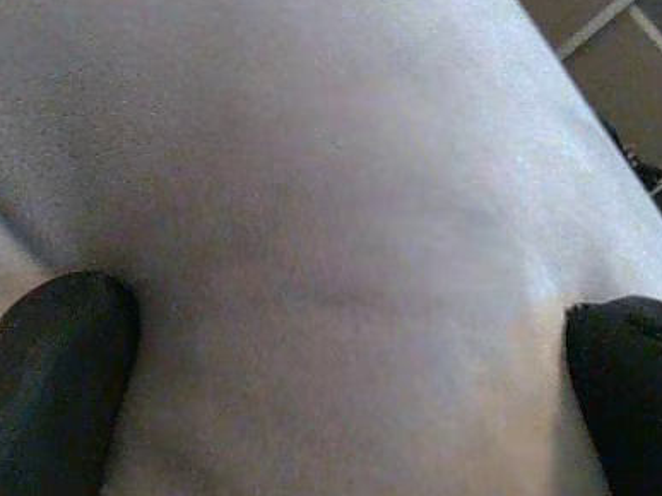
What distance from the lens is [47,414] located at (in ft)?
0.226

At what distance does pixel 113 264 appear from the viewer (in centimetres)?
9.9

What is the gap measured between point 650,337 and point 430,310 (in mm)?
27

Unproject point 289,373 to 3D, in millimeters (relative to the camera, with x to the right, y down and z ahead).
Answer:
(-5, 16, 87)

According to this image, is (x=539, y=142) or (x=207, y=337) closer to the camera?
(x=207, y=337)

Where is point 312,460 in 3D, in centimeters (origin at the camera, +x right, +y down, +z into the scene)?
(-0.2, 2.5, 8.2)

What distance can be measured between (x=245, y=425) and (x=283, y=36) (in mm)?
53

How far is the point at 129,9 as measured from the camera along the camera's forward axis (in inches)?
3.81

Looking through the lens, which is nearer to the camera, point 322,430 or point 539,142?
point 322,430

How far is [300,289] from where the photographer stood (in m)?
0.091

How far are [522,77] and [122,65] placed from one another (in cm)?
6.7

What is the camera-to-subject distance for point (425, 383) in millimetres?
84

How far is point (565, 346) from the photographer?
0.096 meters

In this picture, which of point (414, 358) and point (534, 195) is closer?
point (414, 358)

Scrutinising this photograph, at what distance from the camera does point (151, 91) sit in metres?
0.096

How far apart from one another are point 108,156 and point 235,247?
0.074ft

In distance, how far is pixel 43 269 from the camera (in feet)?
0.323

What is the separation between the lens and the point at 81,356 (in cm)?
7.9

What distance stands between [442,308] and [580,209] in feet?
0.127

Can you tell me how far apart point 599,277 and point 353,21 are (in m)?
0.054

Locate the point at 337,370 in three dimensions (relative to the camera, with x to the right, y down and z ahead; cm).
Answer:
(0.1, 1.5, 8.5)
